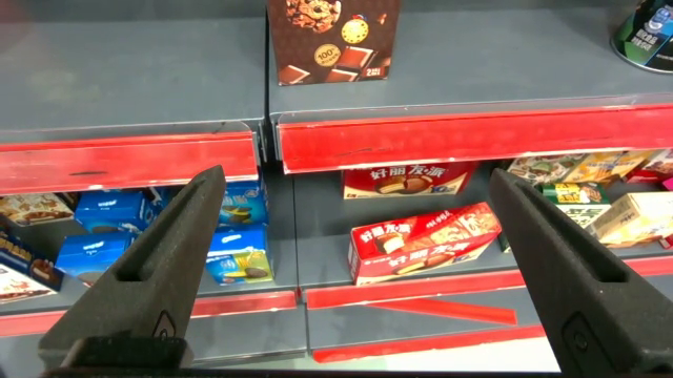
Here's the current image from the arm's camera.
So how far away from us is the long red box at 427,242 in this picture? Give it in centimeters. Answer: 56.6 cm
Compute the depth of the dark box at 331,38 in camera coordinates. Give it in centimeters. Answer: 28.7 cm
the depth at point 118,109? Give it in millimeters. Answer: 281 mm
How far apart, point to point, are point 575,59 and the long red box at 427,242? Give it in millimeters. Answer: 328 mm
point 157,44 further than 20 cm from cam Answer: Yes
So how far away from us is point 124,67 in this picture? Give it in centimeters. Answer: 30.8 cm
